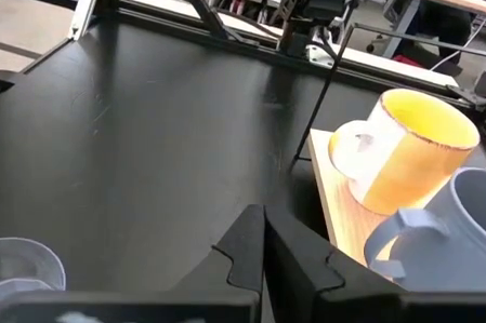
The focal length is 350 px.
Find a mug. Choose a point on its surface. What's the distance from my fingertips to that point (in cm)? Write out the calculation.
Where the fingertips would meet: at (259, 217), depth ≈ 10.9 cm
Mug: at (399, 150), depth ≈ 29.0 cm
Forward = object depth − fingertip depth = 29.0 − 10.9 = 18.1 cm
Right of the fingertips ≈ 13.5 cm
Down from the fingertips ≈ -2.5 cm
Total distance = √(forward² + right² + down²) = √(18.1² + 13.5² + (-2.5)²) = 22.7 cm
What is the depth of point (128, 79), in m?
0.521
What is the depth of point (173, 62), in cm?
58.8
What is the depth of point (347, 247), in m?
0.317
